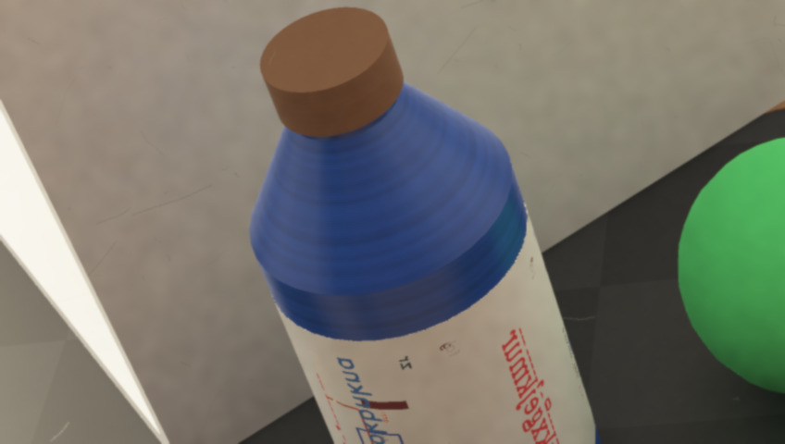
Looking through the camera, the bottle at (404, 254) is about fifty-four centimetres away.
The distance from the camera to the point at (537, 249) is fifty-seven centimetres.
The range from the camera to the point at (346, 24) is fifty-four centimetres.
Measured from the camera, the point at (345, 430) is fifty-eight centimetres away.
